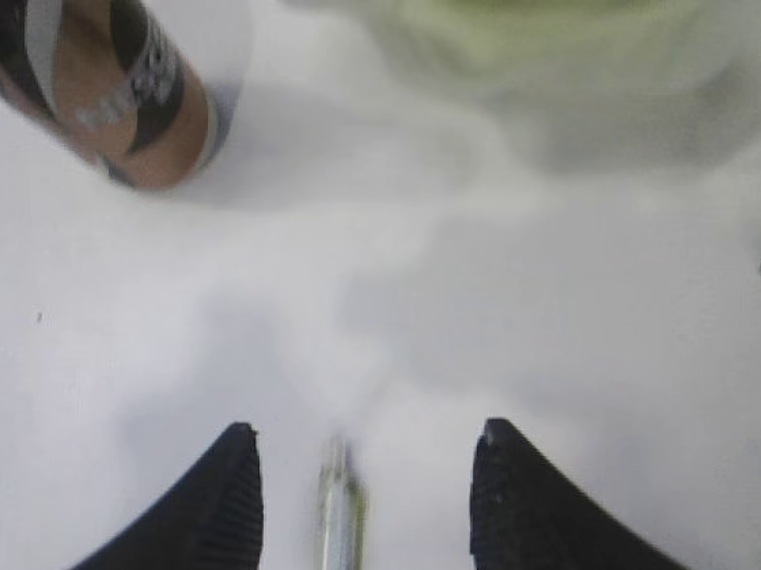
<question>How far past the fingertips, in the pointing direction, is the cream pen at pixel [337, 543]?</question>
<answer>About 7.0 cm.</answer>
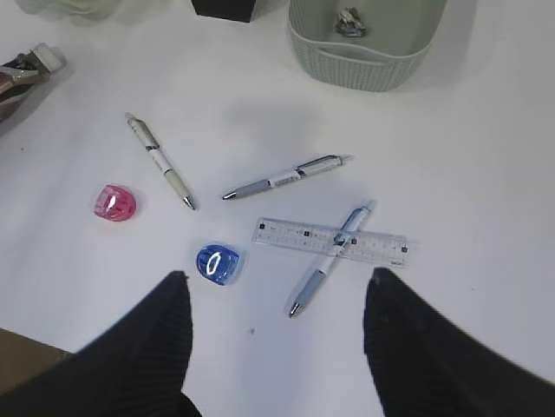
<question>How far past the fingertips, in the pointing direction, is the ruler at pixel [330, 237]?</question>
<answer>About 28.5 cm.</answer>
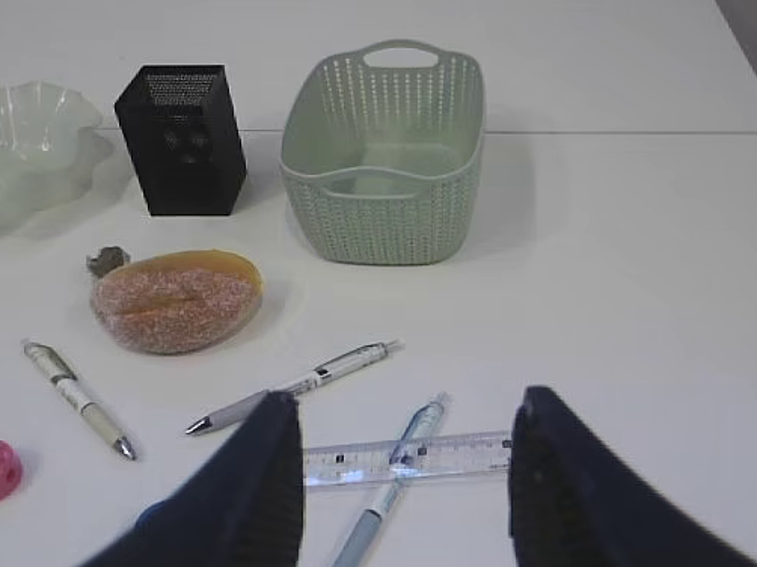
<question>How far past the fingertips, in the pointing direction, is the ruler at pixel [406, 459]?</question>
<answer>About 24.9 cm.</answer>
